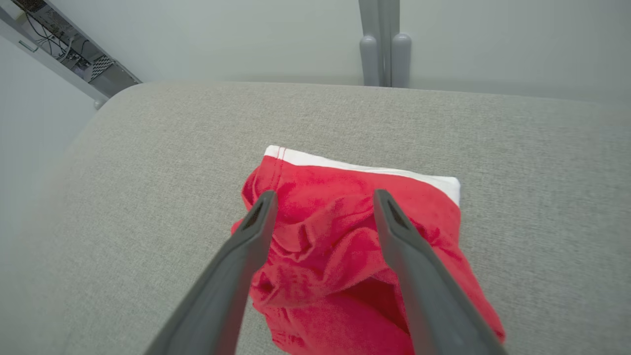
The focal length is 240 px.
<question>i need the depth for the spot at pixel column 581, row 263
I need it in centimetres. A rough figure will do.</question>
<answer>16 centimetres</answer>
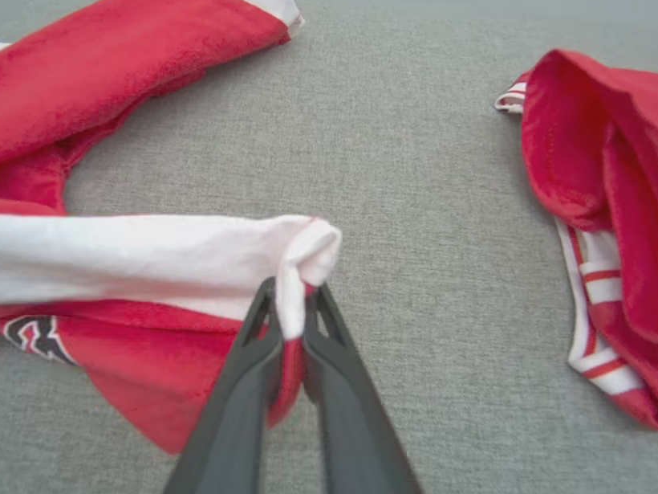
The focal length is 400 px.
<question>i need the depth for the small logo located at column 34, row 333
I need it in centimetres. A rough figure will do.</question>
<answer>13 centimetres</answer>
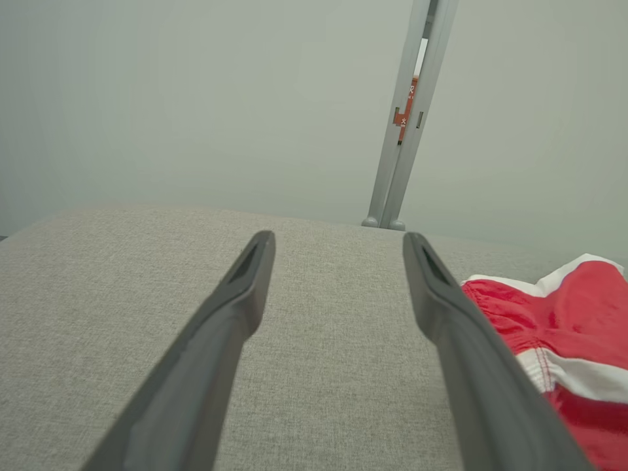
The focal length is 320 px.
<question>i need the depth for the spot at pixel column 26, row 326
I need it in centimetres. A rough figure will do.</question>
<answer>25 centimetres</answer>
